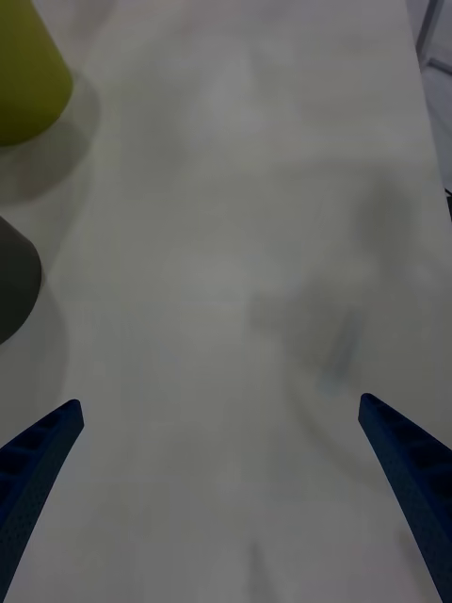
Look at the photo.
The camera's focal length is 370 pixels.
**Is the point at (322, 473) in excess of 21 cm from the lens? (yes/no)**
yes

**Does the point at (309, 515) appear closer to the camera than the point at (46, 473) in this picture? (yes/no)**
no

**Looking at this photo, what's the depth of the point at (36, 355) (cm)?**
40 cm

**Between the point at (379, 112) and the point at (309, 515), what's the distance (cm)?**
41 cm

**What's the straight distance from the point at (131, 153) over to the point at (149, 572) (cm)?**
44 cm

